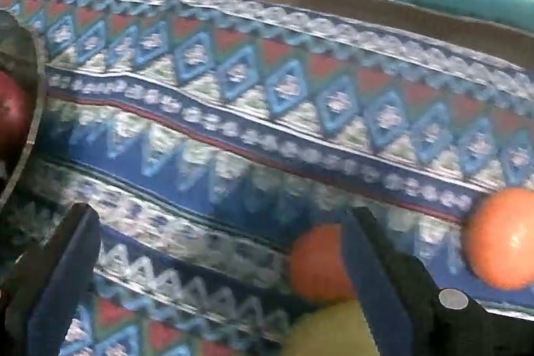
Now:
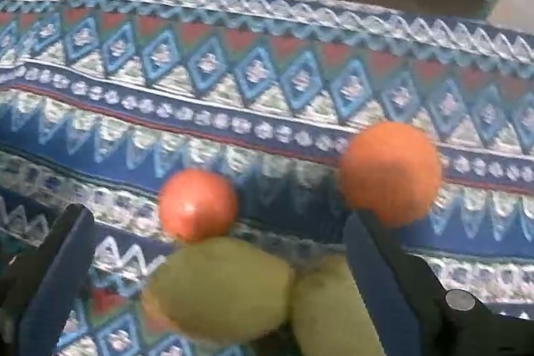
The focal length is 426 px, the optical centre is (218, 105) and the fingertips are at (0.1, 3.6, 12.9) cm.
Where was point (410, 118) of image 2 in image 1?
[524, 179]
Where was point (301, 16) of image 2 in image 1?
[434, 62]
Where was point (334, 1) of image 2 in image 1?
[457, 47]
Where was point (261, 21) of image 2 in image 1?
[395, 63]
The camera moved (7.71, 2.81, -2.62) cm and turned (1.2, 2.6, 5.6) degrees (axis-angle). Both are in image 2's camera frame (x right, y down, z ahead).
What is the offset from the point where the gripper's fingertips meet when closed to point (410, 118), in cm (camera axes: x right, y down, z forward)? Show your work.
Same point in image 1: (524, 179)
Lens distortion: too large to triangulate
Depth ≈ 27.8 cm
Right of the camera ≈ 13.5 cm
Down from the camera ≈ 1.0 cm
Offset = (right, down, depth) - fingertips = (13.5, 1.0, 27.8) - (0.1, 3.6, 12.9) = (13.4, -2.6, 14.9) cm
Between the fingers? no
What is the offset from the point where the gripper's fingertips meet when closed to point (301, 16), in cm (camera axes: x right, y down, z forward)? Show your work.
Same point in image 1: (434, 62)
Lens distortion: too large to triangulate
Depth ≈ 30.9 cm
Right of the camera ≈ 6.2 cm
Down from the camera ≈ -6.6 cm
Offset = (right, down, depth) - fingertips = (6.2, -6.6, 30.9) - (0.1, 3.6, 12.9) = (6.1, -10.2, 18.0) cm
Between the fingers? no
